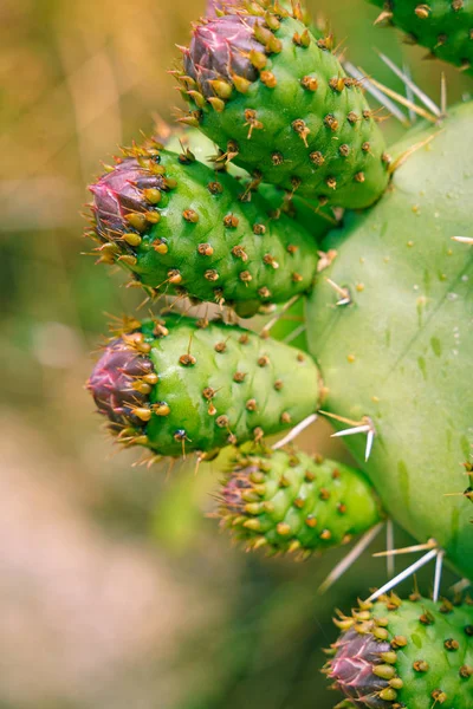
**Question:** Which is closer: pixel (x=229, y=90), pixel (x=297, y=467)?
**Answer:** Pixel (x=229, y=90), it seems.

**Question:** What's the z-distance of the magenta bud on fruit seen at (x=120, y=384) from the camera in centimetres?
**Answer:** I'd say 26.7 centimetres.

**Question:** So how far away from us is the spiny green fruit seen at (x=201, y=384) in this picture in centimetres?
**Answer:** Looks like 27.4 centimetres.

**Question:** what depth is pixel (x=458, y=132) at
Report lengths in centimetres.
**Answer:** It's 29.0 centimetres away.

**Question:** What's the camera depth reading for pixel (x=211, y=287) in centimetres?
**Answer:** Depth: 27.8 centimetres.

